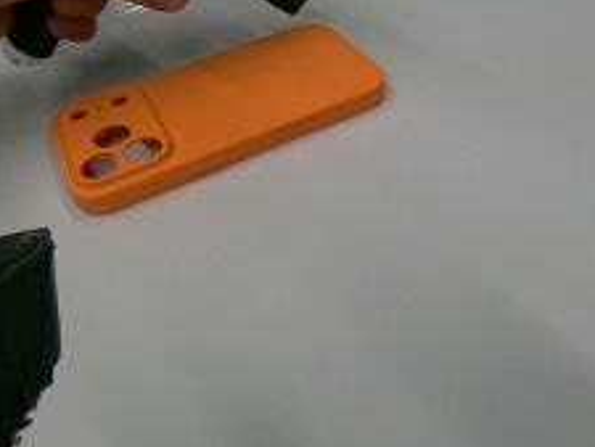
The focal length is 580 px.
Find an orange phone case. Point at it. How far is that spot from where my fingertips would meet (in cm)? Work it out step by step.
Where the fingertips would meet: at (325, 236), depth ≈ 11.2 cm
Orange phone case: at (149, 133), depth ≈ 25.6 cm
Forward = object depth - fingertip depth = 25.6 - 11.2 = 14.4 cm
Right of the fingertips ≈ -6.7 cm
Down from the fingertips ≈ -3.8 cm
Total distance = √(forward² + right² + down²) = √(14.4² + (-6.7)² + (-3.8)²) = 16.3 cm
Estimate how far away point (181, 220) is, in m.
0.236
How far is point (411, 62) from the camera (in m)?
0.296
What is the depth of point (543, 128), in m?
0.248
